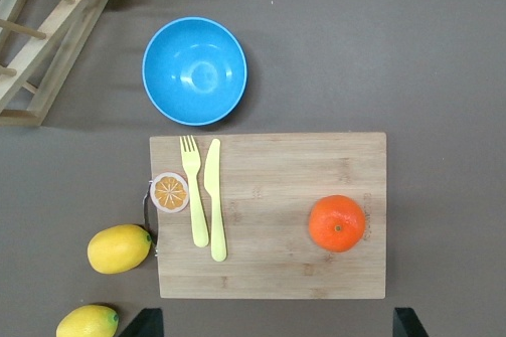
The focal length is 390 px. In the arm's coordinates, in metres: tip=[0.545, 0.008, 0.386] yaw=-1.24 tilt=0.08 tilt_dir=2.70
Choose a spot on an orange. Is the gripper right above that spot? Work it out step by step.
Orange: pixel (337, 219)
Where the gripper would land: (312, 174)
Offset right in the image ~ 0.033 m
Offset up in the image ~ -0.049 m
Image right, in the arm's axes = (cos(yaw), sin(yaw)) = (cos(-1.24), sin(-1.24)) = (0.325, -0.946)
Image up, in the arm's axes = (-sin(yaw), cos(yaw)) = (0.946, 0.325)
Move = offset right * image right + offset up * image up = 0.033 * (0.325, -0.946) + (-0.049) * (0.946, 0.325) = (-0.036, -0.047) m
Target = tip + move = (0.545, 0.008) + (-0.036, -0.047) = (0.509, -0.039) m
Length of the move = sqrt((-0.036)**2 + (-0.047)**2) = 0.059 m
Lined up (within 0.02 m)? 0.059 >= 0.02, so no
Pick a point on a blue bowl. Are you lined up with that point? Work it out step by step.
Blue bowl: pixel (194, 64)
Where the gripper would land: (312, 174)
Offset right in the image ~ -0.156 m
Offset up in the image ~ 0.151 m
Image right, in the arm's axes = (cos(yaw), sin(yaw)) = (cos(-1.24), sin(-1.24)) = (0.325, -0.946)
Image up, in the arm's axes = (-sin(yaw), cos(yaw)) = (0.946, 0.325)
Move = offset right * image right + offset up * image up = -0.156 * (0.325, -0.946) + 0.151 * (0.946, 0.325) = (0.092, 0.197) m
Target = tip + move = (0.545, 0.008) + (0.092, 0.197) = (0.637, 0.205) m
Length of the move = sqrt(0.092**2 + 0.197**2) = 0.217 m
Lined up (within 0.02 m)? 0.217 >= 0.02, so no
